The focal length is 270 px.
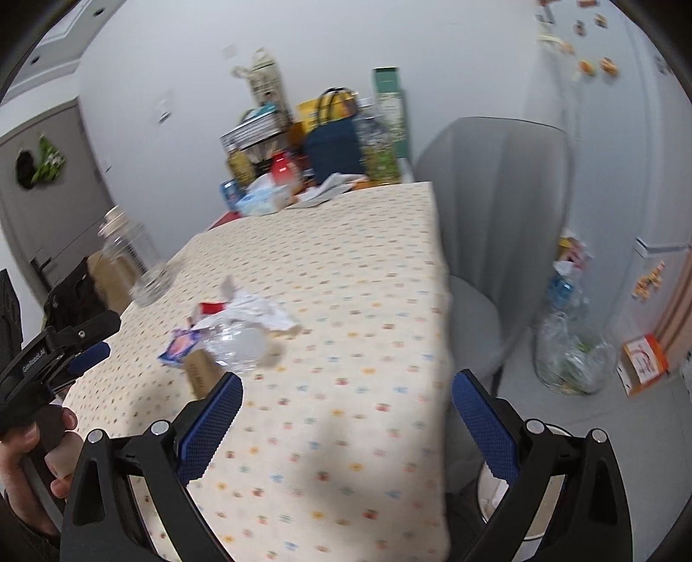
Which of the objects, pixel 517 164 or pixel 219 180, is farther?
pixel 219 180

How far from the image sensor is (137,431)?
0.724ft

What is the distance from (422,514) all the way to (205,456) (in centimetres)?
15.4

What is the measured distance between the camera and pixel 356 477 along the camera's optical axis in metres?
0.160

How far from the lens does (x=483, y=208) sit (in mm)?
586

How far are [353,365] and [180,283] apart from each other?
0.461m

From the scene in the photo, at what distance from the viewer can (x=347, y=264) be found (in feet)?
1.239

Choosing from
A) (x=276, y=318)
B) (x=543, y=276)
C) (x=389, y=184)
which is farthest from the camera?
(x=389, y=184)

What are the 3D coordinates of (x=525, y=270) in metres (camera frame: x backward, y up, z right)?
(-0.447, 0.053, 0.362)

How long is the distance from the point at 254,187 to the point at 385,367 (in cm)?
63.4

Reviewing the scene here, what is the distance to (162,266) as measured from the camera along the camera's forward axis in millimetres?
493

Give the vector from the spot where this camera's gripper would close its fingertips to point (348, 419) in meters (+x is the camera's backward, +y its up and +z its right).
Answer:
(-0.071, -0.063, 0.001)

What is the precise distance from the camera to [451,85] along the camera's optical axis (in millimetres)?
698

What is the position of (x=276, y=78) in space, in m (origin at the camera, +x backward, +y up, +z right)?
(-0.745, 0.848, -0.271)

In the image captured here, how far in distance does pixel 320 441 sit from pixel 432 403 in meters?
0.095

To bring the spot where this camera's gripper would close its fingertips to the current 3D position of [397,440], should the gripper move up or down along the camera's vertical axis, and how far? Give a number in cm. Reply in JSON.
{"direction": "down", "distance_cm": 7.1}

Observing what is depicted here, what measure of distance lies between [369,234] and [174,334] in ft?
1.126

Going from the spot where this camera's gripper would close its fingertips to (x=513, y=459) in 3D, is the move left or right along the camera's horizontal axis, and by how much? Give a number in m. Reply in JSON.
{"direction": "right", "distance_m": 0.048}

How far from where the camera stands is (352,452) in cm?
17.6

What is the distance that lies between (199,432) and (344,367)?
7.14 inches

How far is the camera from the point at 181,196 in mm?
1182

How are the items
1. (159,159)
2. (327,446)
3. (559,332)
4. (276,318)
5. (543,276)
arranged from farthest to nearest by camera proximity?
(159,159) → (559,332) → (543,276) → (276,318) → (327,446)

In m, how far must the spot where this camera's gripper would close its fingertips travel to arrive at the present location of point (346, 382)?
0.107

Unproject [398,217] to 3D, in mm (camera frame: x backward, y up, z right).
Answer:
(-460, 143, 94)

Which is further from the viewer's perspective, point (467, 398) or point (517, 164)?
point (517, 164)

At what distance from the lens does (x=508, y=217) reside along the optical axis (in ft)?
1.668

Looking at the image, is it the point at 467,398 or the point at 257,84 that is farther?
the point at 257,84
